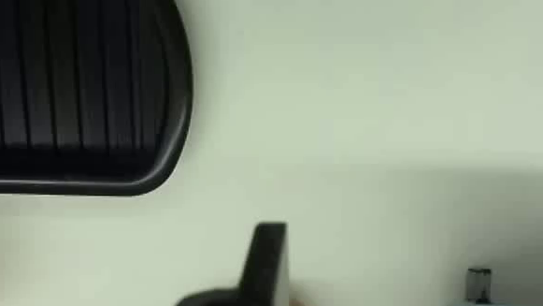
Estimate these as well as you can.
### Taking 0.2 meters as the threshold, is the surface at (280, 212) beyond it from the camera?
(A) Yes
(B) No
A

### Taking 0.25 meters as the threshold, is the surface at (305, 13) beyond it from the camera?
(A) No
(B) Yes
B

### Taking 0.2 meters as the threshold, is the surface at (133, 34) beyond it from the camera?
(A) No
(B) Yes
B

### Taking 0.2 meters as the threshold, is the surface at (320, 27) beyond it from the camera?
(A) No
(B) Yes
B

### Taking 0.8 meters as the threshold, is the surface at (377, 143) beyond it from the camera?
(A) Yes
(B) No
B

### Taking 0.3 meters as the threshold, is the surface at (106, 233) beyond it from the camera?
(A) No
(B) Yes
B

